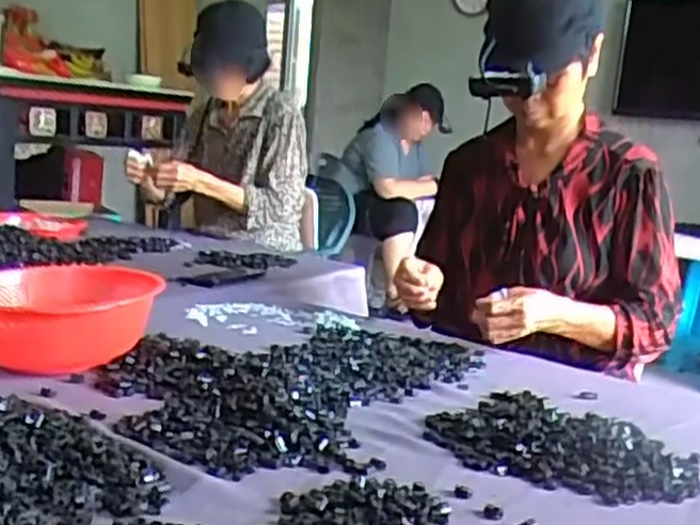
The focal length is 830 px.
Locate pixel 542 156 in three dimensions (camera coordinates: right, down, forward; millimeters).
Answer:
(300, -165, 1290)

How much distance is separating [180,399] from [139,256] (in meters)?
0.970

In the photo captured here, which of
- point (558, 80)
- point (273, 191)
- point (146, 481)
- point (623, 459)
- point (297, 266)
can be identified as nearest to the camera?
point (146, 481)

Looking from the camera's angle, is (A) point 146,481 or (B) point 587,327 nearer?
(A) point 146,481

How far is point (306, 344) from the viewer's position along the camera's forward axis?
3.749 ft

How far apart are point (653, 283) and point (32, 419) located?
0.923 m

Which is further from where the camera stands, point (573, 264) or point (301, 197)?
point (301, 197)

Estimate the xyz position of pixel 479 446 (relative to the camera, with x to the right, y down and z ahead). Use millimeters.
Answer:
(125, 178, 801)

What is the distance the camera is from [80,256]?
1604mm

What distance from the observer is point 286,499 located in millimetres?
672

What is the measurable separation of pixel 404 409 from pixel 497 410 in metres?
0.102

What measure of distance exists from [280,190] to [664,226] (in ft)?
3.348

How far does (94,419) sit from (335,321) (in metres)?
0.521

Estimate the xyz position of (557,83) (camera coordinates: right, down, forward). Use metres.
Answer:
(0.297, -0.256, 1.188)

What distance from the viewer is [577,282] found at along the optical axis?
50.10 inches

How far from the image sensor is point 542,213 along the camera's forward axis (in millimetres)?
1311

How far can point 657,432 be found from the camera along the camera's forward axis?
0.906m

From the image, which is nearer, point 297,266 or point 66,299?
point 66,299

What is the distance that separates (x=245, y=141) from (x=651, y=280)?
3.584ft

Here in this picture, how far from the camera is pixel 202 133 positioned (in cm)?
213.4

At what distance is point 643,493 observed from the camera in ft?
2.455

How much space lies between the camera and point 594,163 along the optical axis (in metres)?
1.278

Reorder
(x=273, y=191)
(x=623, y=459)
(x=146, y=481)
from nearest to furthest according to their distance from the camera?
(x=146, y=481) → (x=623, y=459) → (x=273, y=191)
